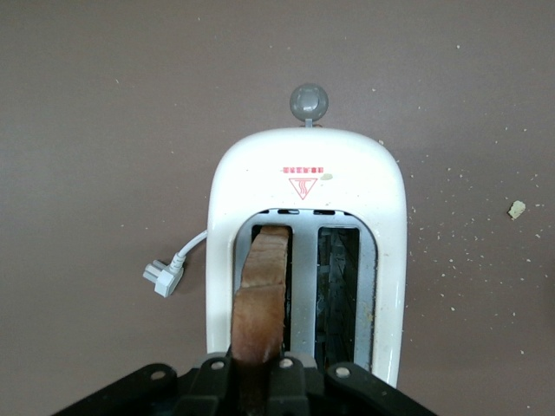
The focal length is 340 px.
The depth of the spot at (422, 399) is 379 mm.
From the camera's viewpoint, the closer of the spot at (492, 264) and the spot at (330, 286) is the spot at (330, 286).
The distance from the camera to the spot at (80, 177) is 383 mm.
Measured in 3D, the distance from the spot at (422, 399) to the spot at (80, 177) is 468 mm.
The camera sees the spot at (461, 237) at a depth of 358 mm.
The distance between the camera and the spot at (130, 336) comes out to 398 mm.
